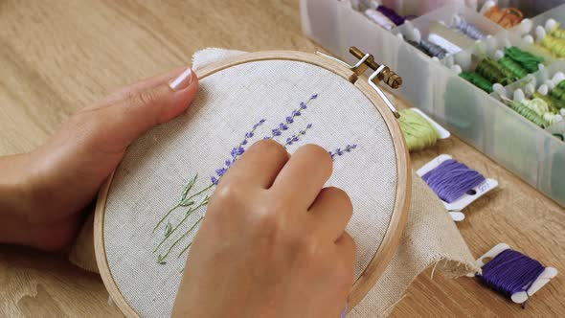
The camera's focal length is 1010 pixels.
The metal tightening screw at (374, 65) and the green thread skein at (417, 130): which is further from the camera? The green thread skein.
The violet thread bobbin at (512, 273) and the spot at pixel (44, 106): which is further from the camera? The spot at pixel (44, 106).
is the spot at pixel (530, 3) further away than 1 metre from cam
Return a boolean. False
